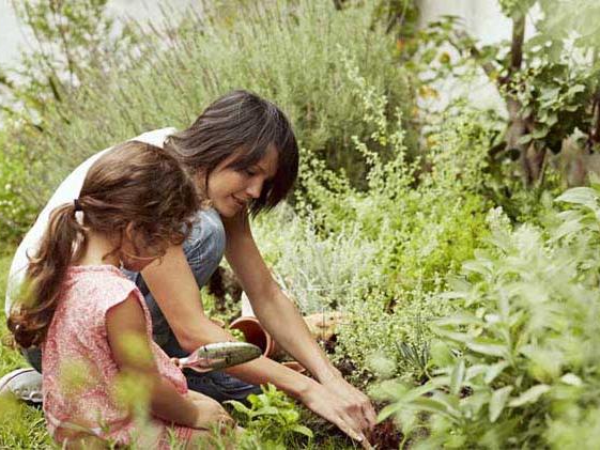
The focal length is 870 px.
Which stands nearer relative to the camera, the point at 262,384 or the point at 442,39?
the point at 262,384

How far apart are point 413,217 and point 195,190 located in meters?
1.74

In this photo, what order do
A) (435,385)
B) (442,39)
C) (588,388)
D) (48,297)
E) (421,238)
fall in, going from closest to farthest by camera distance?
(588,388) → (435,385) → (48,297) → (421,238) → (442,39)

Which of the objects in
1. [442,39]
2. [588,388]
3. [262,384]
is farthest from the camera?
[442,39]

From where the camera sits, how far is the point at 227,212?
8.55 feet

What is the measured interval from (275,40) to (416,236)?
60.8 inches

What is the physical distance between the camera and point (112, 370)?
6.82 feet

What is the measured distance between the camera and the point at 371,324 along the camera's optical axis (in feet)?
8.79

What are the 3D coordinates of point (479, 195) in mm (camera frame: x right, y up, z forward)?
(844, 141, 4059)

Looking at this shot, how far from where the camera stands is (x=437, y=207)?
3.71m

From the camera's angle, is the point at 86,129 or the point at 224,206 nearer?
the point at 224,206

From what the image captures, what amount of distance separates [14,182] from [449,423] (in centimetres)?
436

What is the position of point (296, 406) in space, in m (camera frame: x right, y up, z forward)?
(-0.01, -0.53, 2.56)

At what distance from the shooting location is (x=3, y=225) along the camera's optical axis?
525cm

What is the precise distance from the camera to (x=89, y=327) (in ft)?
6.67

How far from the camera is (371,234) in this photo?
3.73m

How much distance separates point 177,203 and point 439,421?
926mm

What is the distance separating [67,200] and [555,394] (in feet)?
5.34

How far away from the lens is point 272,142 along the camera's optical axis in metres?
2.53

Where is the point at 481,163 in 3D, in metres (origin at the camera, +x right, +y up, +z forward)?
(0.85, 0.29, 4.05)

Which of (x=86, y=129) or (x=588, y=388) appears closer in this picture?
(x=588, y=388)

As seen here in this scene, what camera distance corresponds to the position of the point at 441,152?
455cm

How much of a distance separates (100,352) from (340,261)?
151 cm
